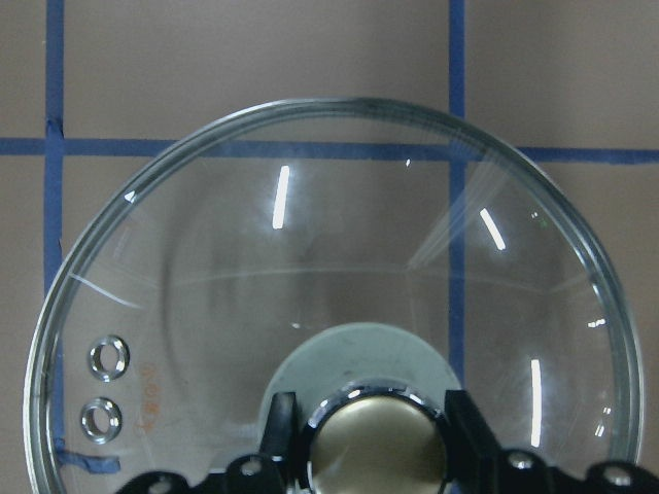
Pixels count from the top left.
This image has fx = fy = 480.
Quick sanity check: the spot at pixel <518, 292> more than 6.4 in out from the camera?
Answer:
Yes.
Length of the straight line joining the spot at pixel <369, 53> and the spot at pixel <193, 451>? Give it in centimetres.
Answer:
Just about 26.2 cm.
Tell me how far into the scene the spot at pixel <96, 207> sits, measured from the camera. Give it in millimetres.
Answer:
About 279 mm.
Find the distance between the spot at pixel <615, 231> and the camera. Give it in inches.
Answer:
About 12.1 in.
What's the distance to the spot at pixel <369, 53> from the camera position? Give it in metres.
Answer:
Looks like 0.290 m.
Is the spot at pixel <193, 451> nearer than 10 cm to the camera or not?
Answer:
No.
